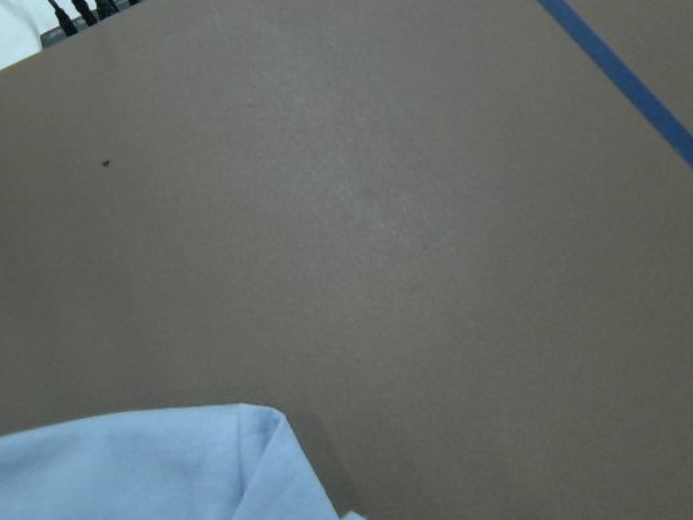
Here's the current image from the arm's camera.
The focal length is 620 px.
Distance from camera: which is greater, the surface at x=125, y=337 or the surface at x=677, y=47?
surface at x=677, y=47

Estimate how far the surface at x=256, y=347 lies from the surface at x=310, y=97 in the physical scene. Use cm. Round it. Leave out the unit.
12

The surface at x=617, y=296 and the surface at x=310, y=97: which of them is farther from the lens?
surface at x=310, y=97

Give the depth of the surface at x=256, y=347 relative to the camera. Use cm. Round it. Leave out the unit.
24

